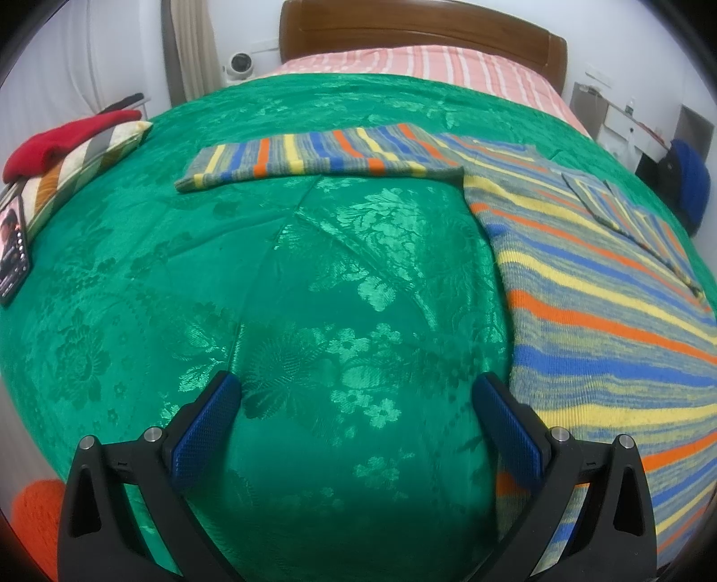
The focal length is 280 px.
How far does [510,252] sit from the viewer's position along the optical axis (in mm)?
126

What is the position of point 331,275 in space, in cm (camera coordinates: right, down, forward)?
(-1.1, -1.0, 12.5)

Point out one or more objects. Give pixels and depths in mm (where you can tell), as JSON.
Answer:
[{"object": "green bedspread", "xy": [314, 278], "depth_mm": 124}, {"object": "striped knit sweater", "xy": [596, 296]}, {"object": "red garment", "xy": [63, 143]}, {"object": "striped pillow", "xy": [76, 166]}, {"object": "phone", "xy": [11, 246]}]

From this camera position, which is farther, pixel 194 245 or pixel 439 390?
pixel 194 245

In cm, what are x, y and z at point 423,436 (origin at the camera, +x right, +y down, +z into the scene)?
(2.3, 4.8, 8.5)

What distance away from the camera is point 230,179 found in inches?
7.27

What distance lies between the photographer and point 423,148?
9.15 inches

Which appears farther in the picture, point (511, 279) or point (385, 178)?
point (385, 178)

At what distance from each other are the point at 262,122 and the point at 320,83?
0.445 metres

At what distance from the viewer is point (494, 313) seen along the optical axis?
11.3cm

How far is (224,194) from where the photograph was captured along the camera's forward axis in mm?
172

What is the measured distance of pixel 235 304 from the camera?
4.43 inches

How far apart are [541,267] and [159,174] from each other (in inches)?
13.19

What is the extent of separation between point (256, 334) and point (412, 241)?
3.56 inches

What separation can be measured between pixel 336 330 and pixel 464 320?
0.177ft

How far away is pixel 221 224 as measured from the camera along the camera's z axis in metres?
0.149

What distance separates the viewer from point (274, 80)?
0.685m

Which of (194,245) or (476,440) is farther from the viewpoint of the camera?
(194,245)
